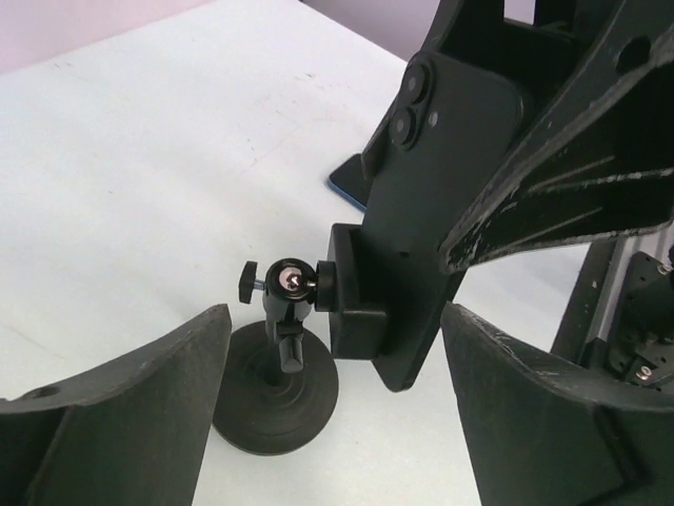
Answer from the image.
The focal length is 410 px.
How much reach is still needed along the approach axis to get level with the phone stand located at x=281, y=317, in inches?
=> The phone stand located at x=281, y=317 is 1.6 in ahead.
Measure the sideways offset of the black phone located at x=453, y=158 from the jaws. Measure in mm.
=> Something like 45 mm right.
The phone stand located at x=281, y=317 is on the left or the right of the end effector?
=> My answer: left.
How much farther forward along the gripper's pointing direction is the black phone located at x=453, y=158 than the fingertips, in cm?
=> 4.8 cm.
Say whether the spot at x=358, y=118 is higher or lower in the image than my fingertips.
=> In the image, the spot at x=358, y=118 appears higher than the fingertips.
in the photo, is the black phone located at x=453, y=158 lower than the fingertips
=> No.
